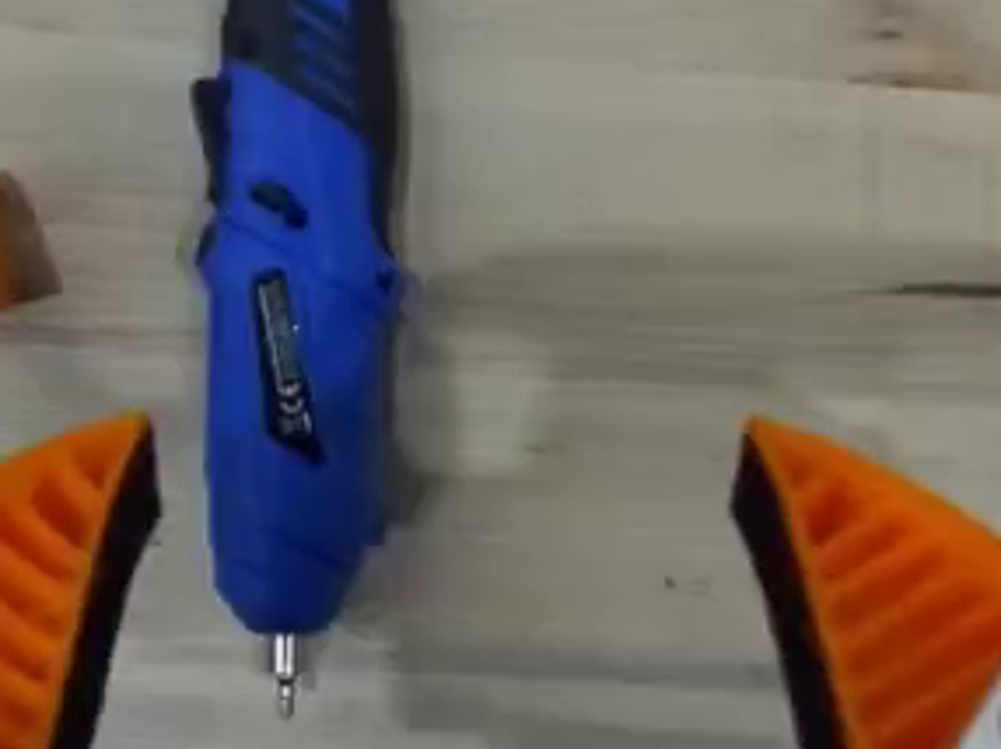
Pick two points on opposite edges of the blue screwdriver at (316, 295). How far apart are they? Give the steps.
True size ~ 5.1 cm
Edge pixels: (211, 295), (400, 295)
Apparent size = 400 - 211 = 189 px
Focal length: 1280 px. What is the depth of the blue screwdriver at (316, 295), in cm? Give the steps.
Depth = focal length * true size / apparent size = 1280 * 5.1 / 189 = 34.5 cm
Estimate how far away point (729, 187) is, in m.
0.377
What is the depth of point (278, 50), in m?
0.339
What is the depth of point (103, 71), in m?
0.374
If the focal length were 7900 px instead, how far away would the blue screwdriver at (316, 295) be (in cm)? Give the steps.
Depth = focal length * true size / apparent size = 7900 * 5.1 / 189 = 213.2 cm
